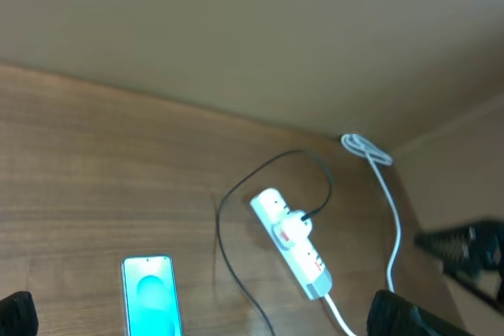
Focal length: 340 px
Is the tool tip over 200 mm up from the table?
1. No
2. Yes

2

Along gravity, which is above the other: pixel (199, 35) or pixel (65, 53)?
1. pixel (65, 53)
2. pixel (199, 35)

2

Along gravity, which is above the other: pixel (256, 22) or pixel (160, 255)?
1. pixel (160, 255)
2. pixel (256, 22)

2

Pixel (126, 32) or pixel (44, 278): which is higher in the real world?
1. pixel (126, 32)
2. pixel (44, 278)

1

